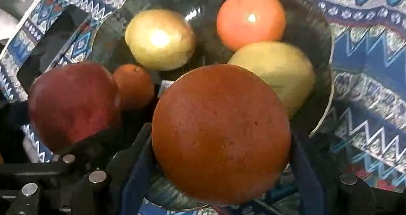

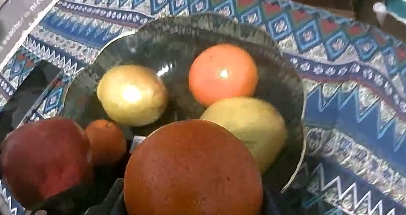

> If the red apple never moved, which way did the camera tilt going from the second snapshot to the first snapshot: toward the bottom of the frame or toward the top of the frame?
toward the bottom of the frame
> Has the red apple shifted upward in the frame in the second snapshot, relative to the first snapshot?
no
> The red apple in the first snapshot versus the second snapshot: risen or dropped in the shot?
risen
